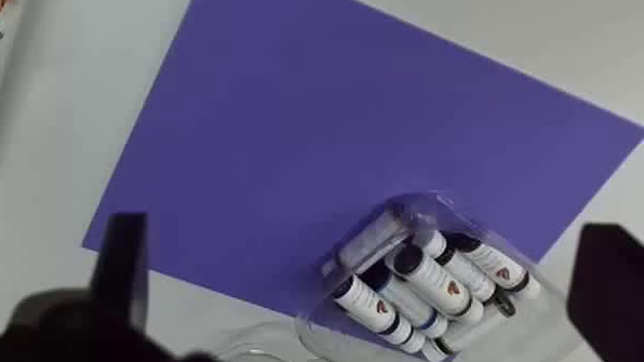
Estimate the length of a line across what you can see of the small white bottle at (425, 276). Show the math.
Real span: about 8.3 cm
Edges: (395, 250), (478, 320)
Span in pixels = sqrt((478 - 395)^2 + (320 - 250)^2) = 109 px
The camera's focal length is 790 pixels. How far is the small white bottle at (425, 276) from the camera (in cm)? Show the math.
Distance = focal length * real span / span in pixels = 790 * 8.3 / 109 = 60.2 cm
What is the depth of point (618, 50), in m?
0.514
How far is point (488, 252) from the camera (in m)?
0.572
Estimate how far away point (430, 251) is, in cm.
56.4
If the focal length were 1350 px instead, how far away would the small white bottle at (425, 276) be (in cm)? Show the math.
Distance = focal length * real span / span in pixels = 1350 * 8.3 / 109 = 102.8 cm
